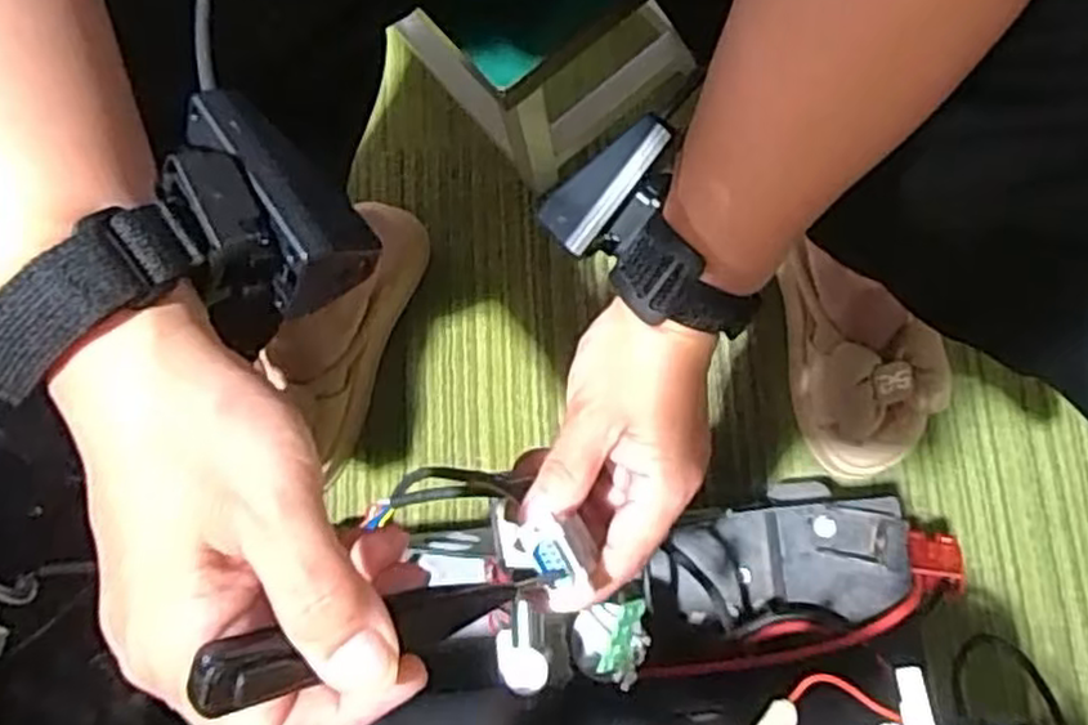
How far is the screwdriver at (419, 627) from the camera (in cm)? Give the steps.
Edges: (186, 688), (537, 582)
Actual size parallel to the image plane ≈ 10.4 cm
Size in pixels = √((537 - 186)² + (688 - 582)²) = 367 px
Focal length ≈ 880 px
Distance = focal length × actual size / size in pixels = 880 × 10.4 / 367 = 24.9 cm
